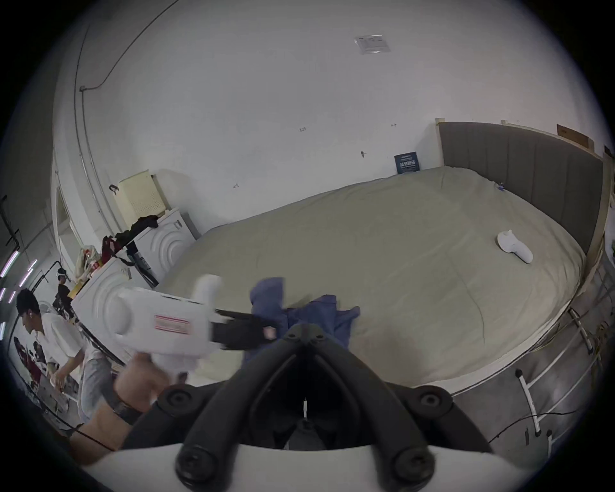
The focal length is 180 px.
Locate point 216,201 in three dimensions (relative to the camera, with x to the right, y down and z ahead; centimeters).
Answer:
(-78.4, -38.7, 141.5)

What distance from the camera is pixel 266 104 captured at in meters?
0.978

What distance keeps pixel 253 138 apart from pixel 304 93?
0.483 m

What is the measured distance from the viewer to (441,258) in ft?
1.297

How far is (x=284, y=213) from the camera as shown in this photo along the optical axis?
1.095m

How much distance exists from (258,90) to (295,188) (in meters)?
0.788

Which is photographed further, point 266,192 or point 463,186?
point 266,192

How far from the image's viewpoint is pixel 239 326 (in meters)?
0.207

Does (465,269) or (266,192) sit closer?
(465,269)

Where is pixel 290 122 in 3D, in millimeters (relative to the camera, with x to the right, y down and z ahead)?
(-114, -837, 1040)

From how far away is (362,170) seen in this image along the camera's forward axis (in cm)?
116.9

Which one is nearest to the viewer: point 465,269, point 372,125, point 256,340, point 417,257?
point 256,340

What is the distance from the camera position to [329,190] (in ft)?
4.178

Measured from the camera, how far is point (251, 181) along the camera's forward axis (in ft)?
4.252

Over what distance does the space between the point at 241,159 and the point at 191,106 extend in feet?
2.216

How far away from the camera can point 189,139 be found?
3.700 ft

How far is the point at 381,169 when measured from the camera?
1.146m

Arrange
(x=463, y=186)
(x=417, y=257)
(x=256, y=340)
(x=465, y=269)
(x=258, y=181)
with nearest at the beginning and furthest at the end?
(x=256, y=340) < (x=465, y=269) < (x=417, y=257) < (x=463, y=186) < (x=258, y=181)

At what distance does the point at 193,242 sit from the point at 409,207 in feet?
5.506

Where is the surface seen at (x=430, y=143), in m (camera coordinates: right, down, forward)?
(0.880, -0.740, 0.973)

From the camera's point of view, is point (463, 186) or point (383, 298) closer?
point (383, 298)

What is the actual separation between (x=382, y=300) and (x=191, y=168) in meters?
1.669

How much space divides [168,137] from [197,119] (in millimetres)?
369
